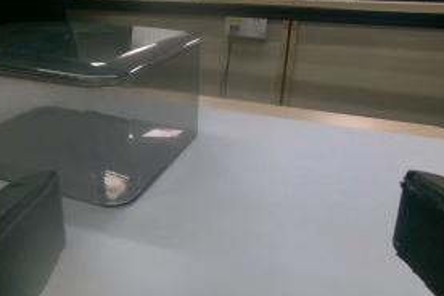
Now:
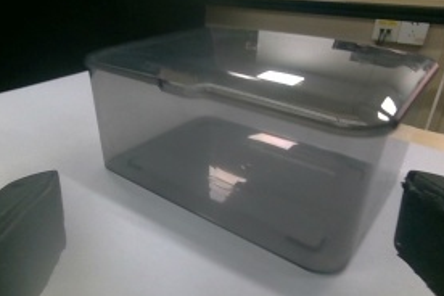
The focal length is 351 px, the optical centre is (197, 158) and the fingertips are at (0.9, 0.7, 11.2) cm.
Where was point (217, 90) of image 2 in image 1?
out of view
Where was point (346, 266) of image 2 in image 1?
[137, 198]
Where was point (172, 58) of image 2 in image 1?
out of view
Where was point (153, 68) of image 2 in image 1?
out of view
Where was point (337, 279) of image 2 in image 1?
[128, 208]
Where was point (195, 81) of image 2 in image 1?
out of view
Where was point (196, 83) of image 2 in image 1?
out of view
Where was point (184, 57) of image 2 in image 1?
out of view
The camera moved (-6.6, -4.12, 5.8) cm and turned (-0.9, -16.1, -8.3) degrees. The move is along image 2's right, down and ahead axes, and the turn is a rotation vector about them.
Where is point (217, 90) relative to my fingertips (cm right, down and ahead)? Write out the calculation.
Same point in image 1: out of view, so can't triangulate
Depth by eye ≈ 20.4 cm
Right of the camera = (x - centre x) × depth / focal length = (217 - 197) × 20.4 / 351 = 1.2 cm
Down from the camera = (y - centre y) × depth / focal length = (90 - 158) × 20.4 / 351 = -4.0 cm
From the fingertips = (right, down, depth) - fingertips = (1.2, -4.0, 20.4) - (0.9, 0.7, 11.2) = (0.3, -4.7, 9.2) cm
Between the fingers? no
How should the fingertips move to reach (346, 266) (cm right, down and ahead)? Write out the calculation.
Same point in image 1: (137, 198)
Lens distortion: small
With the camera's turn undone = (137, 198) rotated by (0.9, 16.1, 8.3) degrees = (231, 190)
Parallax in x = 231 - 346 = -115 px
Pixels from centre = 231 - 197 = 34 px
Depth = (focal length × move right - pixels from centre × move ahead) / parallax = (351 × (-6.6) - 34 × 5.8) / (-115) = (-2316.6 - 197.2) / (-115) = -2513.8 / (-115) = 21.9 cm
Right of the camera = (x - centre x) × depth / focal length = (346 - 197) × 21.9 / 351 = 9.3 cm
Down from the camera = (y - centre y) × depth / focal length = (266 - 158) × 21.9 / 351 = 6.7 cm
From the fingertips = (right, down, depth) - fingertips = (9.3, 6.7, 21.9) - (0.9, 0.7, 11.2) = (8.4, 6.0, 10.7) cm
Between the fingers? no
